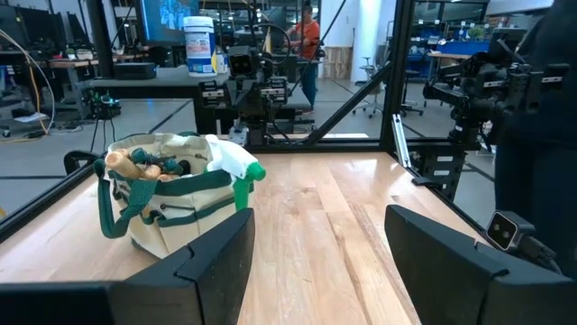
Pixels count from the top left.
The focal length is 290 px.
* **camera distance difference the surface at (59, 60) vs the surface at (29, 180):** 1152 millimeters
* **camera distance difference the surface at (453, 47) vs the surface at (450, 300):** 4602 millimeters
* **camera distance difference the surface at (189, 92) vs the surface at (375, 252):** 627 millimeters
* **camera-to-surface at (86, 220) distance:** 465 millimeters
